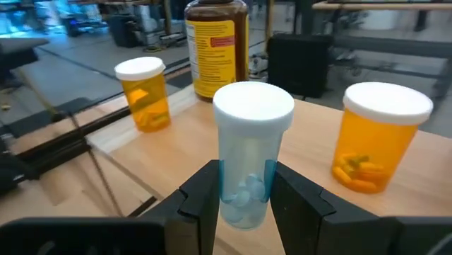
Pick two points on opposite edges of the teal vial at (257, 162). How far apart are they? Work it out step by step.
Actual size ≈ 6.5 cm
Endpoints: (252, 81), (261, 223)
Size in pixels = √((261 - 252)² + (223 - 81)²) = 142 px
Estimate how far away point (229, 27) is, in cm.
23.7
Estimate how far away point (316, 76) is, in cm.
224.8
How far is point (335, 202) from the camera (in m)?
0.065
